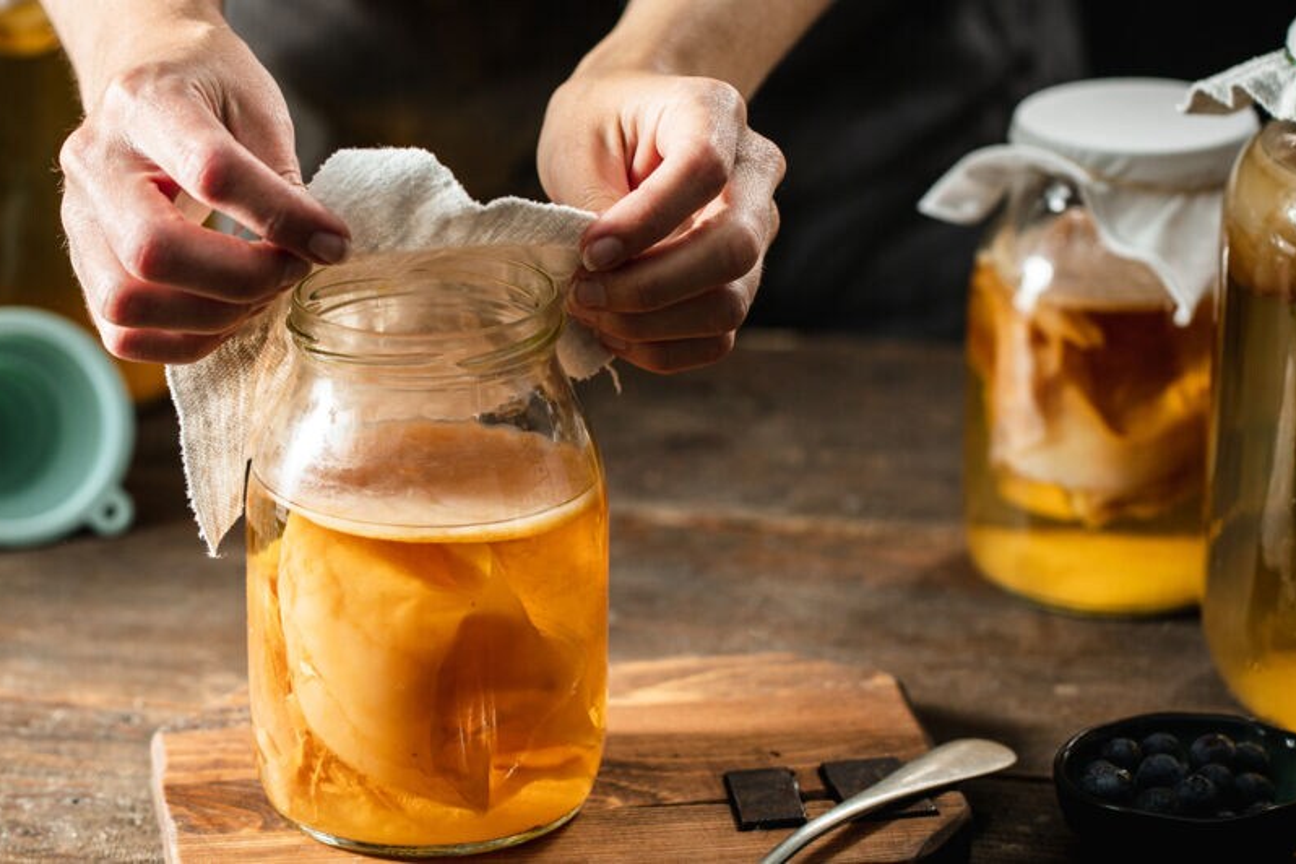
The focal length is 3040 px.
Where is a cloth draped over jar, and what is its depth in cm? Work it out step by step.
Position in the image: (380, 239)
Opposite edges: (182, 442), (525, 200)
Size in pixels = √((525 - 182)² + (442 - 200)²) = 420 px
Actual size ≈ 12.5 cm
Depth = focal length · actual size / size in pixels = 3040 · 12.5 / 420 = 90.5 cm
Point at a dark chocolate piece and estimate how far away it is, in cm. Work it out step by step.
Position in the image: (864, 778)
Opposite edges: (820, 765), (934, 812)
Size in pixels = √((934 - 820)² + (812 - 765)²) = 123 px
Actual size ≈ 4.0 cm
Depth = focal length · actual size / size in pixels = 3040 · 4.0 / 123 = 98.9 cm
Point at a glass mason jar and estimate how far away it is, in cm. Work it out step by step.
Position in the image: (429, 564)
Opposite edges: (424, 850), (429, 267)
Size in pixels = √((429 - 424)² + (850 - 267)²) = 583 px
Actual size ≈ 17.7 cm
Depth = focal length · actual size / size in pixels = 3040 · 17.7 / 583 = 92.3 cm
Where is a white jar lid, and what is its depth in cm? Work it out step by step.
Position in the image: (1132, 132)
Opposite edges: (1014, 114), (1241, 148)
Size in pixels = √((1241 - 1014)² + (148 - 114)²) = 230 px
Actual size ≈ 8.3 cm
Depth = focal length · actual size / size in pixels = 3040 · 8.3 / 230 = 109.7 cm
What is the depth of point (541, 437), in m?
0.933
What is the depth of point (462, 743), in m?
0.924
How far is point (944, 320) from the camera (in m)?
1.566
